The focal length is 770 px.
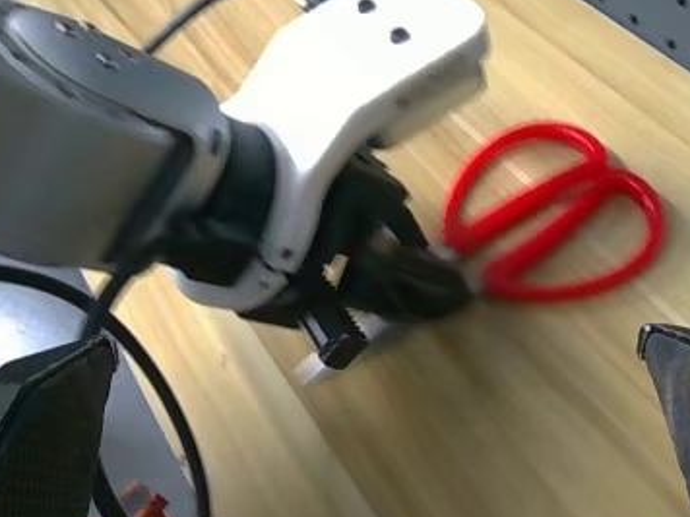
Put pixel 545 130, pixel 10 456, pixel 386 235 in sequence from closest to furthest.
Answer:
pixel 10 456, pixel 386 235, pixel 545 130

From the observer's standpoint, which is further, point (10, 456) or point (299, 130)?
point (299, 130)

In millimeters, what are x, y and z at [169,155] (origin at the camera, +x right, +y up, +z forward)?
(-46, 27, 198)

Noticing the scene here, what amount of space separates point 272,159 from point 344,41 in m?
0.042

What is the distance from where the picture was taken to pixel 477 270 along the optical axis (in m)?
0.327

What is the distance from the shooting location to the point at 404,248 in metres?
0.271

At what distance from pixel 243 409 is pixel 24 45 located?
18.1cm

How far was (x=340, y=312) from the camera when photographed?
0.250m

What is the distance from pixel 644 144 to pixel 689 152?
19mm

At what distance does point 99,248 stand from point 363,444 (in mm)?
138

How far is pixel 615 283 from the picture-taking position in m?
0.311

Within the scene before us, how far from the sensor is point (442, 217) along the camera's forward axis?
1.137 ft

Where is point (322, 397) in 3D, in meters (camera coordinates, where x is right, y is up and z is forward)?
(-0.009, -0.057, 0.307)

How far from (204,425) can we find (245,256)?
112 mm

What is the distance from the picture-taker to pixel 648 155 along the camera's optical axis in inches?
13.66

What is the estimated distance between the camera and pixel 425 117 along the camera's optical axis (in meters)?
0.236

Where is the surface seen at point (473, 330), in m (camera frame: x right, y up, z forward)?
(0.052, -0.029, 0.313)

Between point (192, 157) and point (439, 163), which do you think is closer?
point (192, 157)

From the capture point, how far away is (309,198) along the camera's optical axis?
224mm

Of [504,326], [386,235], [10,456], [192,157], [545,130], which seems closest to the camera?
[10,456]

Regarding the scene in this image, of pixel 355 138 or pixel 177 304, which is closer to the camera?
pixel 355 138

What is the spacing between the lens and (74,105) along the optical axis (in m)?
0.173

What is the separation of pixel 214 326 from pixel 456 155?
0.139m
